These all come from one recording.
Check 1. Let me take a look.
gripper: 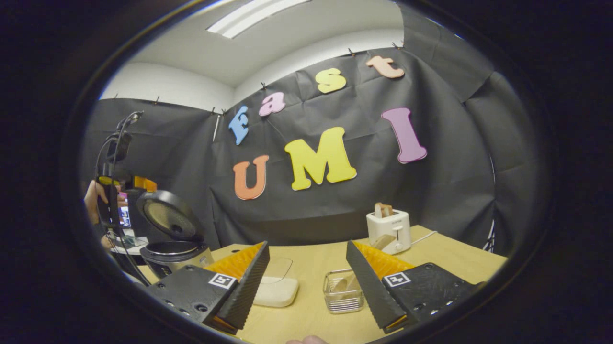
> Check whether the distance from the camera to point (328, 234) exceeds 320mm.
yes
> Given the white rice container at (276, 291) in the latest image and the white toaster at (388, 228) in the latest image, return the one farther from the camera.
white toaster
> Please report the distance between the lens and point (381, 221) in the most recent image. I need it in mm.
458
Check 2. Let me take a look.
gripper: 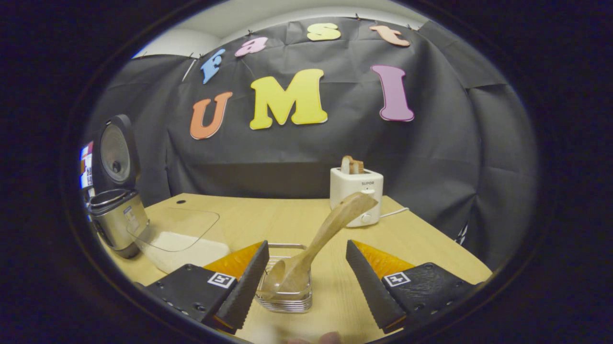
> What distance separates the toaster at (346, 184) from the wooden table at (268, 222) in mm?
264
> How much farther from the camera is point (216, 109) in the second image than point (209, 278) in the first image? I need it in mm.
616
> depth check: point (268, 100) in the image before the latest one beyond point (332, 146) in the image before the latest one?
yes
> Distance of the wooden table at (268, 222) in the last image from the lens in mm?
470
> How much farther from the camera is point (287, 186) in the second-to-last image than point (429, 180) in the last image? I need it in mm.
343
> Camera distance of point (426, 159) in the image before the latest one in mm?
554
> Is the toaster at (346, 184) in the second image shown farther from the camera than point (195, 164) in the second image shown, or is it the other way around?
point (195, 164) in the second image shown
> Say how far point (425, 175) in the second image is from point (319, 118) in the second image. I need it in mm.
520
